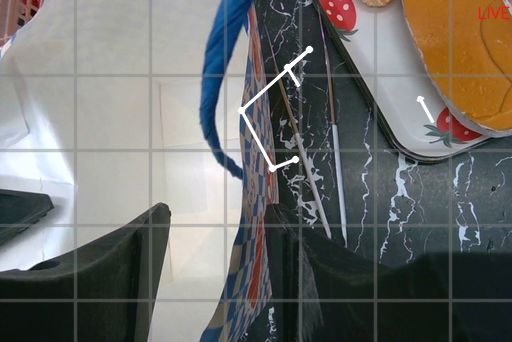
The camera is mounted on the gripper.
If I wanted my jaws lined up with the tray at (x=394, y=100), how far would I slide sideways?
right: 19.4 centimetres

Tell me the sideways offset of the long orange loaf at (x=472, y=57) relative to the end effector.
right: 23.0 centimetres

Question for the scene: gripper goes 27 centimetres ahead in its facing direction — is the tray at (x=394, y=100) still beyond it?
no

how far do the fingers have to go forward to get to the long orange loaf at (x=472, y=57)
around 17.3 centimetres

